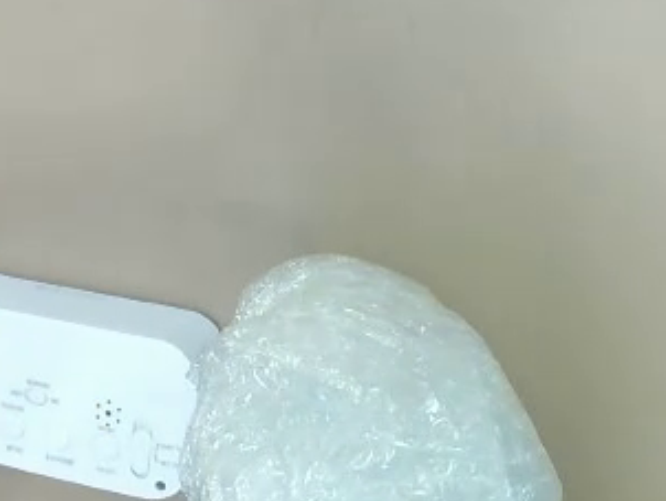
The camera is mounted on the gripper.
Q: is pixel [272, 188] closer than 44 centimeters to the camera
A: Yep
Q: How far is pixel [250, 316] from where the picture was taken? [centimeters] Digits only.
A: 13.9
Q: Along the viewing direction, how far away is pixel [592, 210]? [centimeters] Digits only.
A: 31.7
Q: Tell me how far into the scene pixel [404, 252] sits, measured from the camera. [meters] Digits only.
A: 0.328
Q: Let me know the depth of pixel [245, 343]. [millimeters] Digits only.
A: 133
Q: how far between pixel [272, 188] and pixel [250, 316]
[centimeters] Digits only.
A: 19.2
